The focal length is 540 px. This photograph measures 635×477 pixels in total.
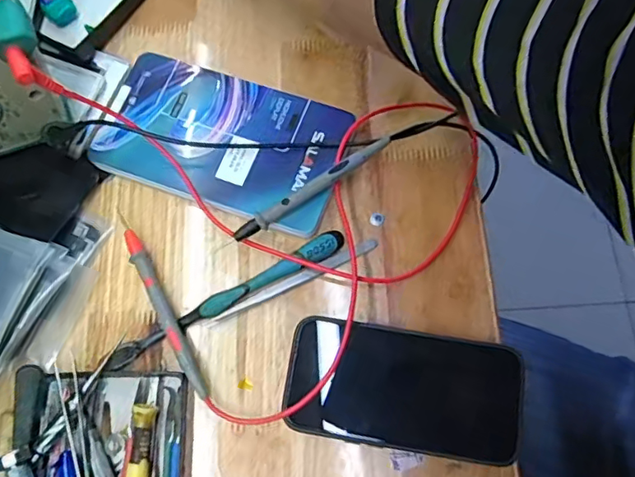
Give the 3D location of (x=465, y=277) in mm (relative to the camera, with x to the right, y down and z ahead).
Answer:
(103, 27, 378)

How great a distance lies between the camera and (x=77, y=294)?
38.6 cm

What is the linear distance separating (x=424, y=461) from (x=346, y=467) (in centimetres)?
4.9

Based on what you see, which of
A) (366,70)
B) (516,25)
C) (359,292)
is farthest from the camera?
(366,70)

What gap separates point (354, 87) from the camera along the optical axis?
0.428 m

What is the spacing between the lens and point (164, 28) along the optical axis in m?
0.454

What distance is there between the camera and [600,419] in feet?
1.544

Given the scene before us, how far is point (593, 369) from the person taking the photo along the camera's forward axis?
1.602 feet

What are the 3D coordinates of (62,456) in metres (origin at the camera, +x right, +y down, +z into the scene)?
(-0.158, 0.135, 0.335)

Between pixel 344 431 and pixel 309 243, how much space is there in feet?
0.414

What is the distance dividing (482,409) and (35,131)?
0.362m

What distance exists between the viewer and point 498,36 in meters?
0.291

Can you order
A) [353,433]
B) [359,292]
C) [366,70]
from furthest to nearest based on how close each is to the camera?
[366,70] > [359,292] > [353,433]

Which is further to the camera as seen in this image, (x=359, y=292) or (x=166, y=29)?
(x=166, y=29)

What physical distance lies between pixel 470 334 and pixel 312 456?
0.132 m

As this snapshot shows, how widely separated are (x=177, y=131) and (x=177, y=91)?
0.119 feet

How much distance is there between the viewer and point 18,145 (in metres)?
0.391

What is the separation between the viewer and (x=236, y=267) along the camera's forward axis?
385 mm

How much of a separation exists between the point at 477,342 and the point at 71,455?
10.55 inches

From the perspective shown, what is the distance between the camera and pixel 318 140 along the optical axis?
39.7 cm

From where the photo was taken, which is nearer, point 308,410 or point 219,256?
point 308,410

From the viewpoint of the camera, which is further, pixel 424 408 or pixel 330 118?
pixel 330 118

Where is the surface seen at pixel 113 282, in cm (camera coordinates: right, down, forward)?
(-14.7, 3.2, 38.8)
